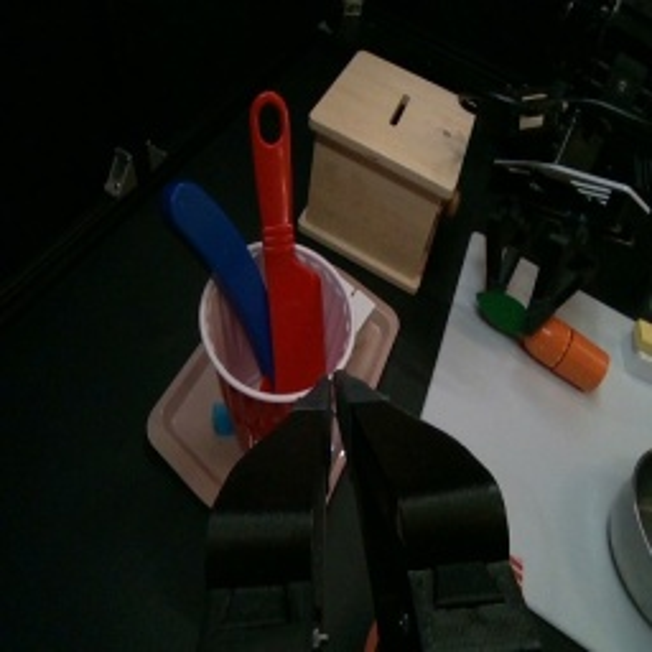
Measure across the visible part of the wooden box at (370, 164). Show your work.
Actual size ≈ 14.1 cm
Opposite edges: (315, 142), (452, 197)
Apparent size = √((452 − 315)² + (197 − 142)²) = 148 px
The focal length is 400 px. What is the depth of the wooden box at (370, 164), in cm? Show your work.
Depth = focal length × actual size ÷ apparent size = 400 × 14.1 ÷ 148 = 38.1 cm
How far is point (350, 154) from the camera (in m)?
0.394
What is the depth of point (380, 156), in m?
0.376
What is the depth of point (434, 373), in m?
0.397
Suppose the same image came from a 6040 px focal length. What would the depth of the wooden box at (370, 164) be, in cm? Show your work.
Depth = focal length × actual size ÷ apparent size = 6040 × 14.1 ÷ 148 = 575.4 cm
